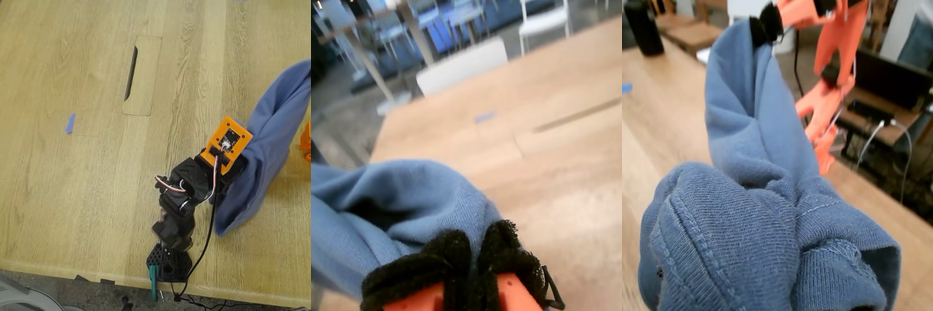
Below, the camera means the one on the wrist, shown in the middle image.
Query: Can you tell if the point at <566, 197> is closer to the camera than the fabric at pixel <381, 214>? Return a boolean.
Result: false
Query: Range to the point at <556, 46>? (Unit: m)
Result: 0.933 meters
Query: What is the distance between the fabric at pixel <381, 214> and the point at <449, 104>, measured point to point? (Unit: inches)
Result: 31.8 inches
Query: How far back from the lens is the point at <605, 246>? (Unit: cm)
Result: 33.5 centimeters
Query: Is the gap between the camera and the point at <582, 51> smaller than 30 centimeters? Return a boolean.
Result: false
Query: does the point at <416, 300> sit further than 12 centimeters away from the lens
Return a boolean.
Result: false
